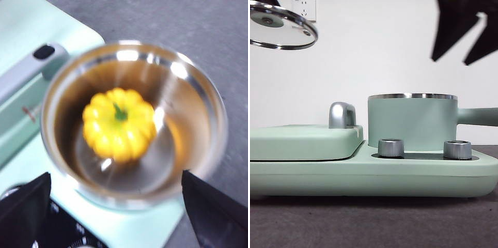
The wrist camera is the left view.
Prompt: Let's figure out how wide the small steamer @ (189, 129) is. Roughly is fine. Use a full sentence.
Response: In reality, the small steamer @ (189, 129) is 6 in wide.

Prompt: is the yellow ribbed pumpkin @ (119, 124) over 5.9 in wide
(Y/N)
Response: N.

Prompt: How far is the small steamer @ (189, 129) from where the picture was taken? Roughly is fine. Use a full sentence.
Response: Seen from the camera, the small steamer @ (189, 129) lies at a depth of 9 in.

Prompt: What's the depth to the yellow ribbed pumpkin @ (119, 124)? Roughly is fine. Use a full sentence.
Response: The distance from the camera to the yellow ribbed pumpkin @ (119, 124) is 9 in.

